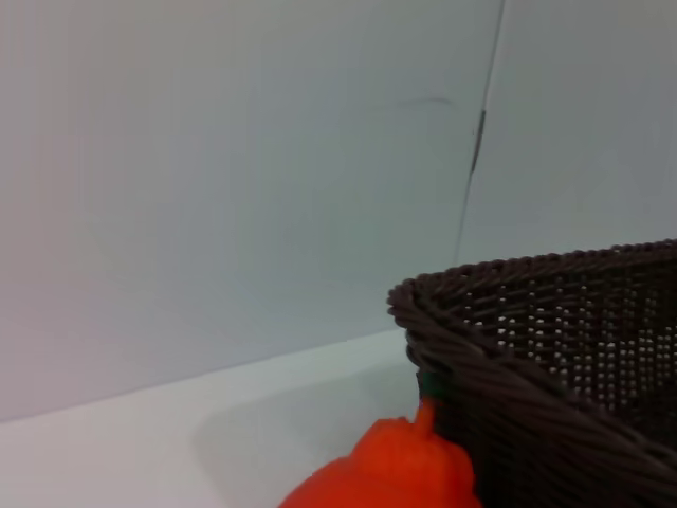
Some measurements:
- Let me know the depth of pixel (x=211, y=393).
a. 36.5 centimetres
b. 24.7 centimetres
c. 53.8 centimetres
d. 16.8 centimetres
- c.
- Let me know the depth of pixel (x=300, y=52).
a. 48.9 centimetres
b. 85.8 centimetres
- a.
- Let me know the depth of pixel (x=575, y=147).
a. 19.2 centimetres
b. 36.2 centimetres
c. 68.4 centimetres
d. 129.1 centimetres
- c.
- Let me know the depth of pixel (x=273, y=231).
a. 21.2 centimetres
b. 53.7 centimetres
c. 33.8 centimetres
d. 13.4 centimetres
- b.
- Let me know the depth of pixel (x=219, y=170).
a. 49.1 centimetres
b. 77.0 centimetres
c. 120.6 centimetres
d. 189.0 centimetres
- a.
